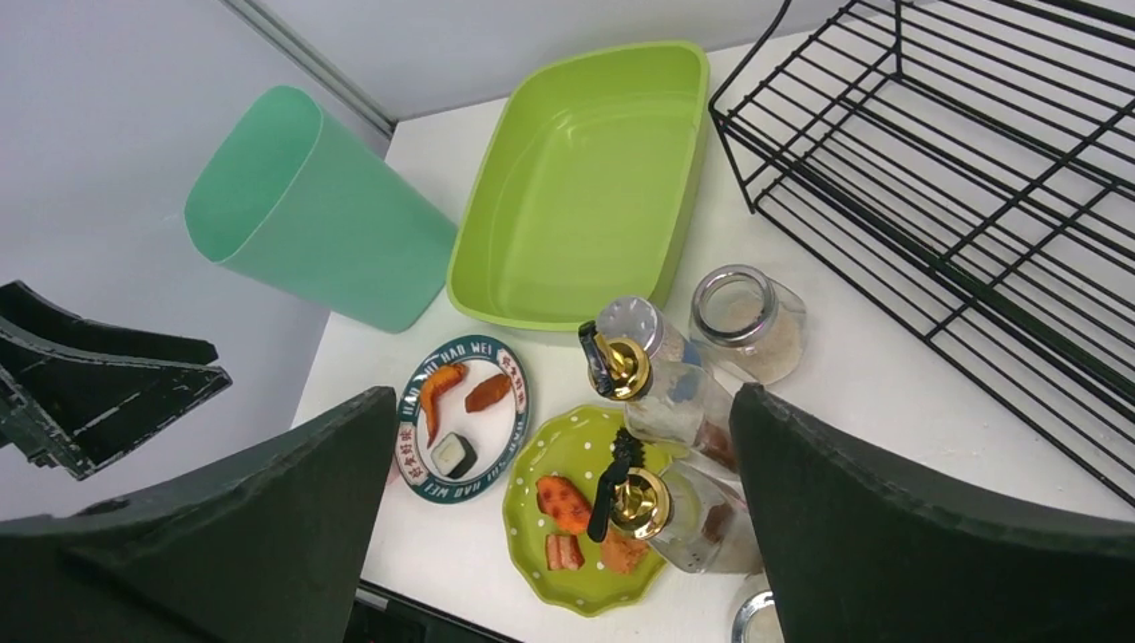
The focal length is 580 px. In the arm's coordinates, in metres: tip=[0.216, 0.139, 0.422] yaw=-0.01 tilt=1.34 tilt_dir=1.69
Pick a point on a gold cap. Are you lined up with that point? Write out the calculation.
Gold cap: pixel (640, 515)
Where the gripper would land if it went straight down: (810, 526)
Error right in the picture: about -0.042 m
Error up in the picture: about -0.012 m
Picture right, in the arm's axes = (cos(yaw), sin(yaw)) = (cos(-0.01), sin(-0.01)) = (1.000, -0.010)
Picture up, in the arm's axes = (-sin(yaw), cos(yaw)) = (0.010, 1.000)
Move = error right * picture right + error up * picture up = -0.042 * (1.000, -0.010) + (-0.012) * (0.010, 1.000) = (-0.042, -0.012) m
Goal = tip + move = (0.216, 0.139) + (-0.042, -0.012) = (0.174, 0.127) m
Length of the move = sqrt((-0.042)^2 + (-0.012)^2) = 0.044 m
Lined up (within 0.02 m)? 0.044 >= 0.02, so no
